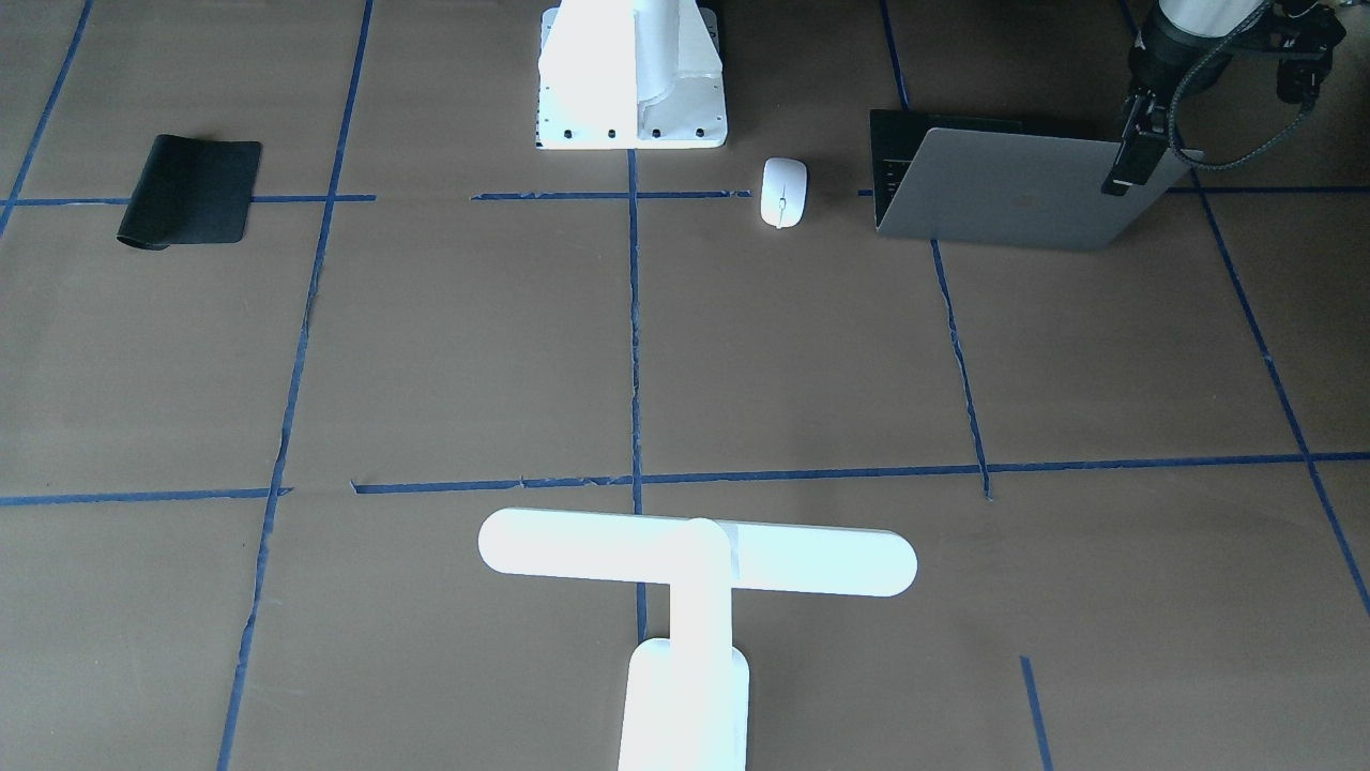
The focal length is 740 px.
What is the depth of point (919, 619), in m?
0.783
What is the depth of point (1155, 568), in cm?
81.7
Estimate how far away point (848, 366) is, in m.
0.907
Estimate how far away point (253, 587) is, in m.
0.774
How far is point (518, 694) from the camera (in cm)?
74.1
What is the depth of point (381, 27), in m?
1.105
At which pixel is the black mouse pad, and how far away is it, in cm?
(226, 170), 98.3 cm
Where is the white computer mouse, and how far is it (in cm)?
(782, 203), 97.3 cm
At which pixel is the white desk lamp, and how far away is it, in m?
(687, 694), 0.425 m
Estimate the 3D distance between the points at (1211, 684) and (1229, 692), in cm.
1.8
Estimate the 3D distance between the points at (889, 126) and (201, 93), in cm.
97.1
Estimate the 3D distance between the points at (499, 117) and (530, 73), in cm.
8.9
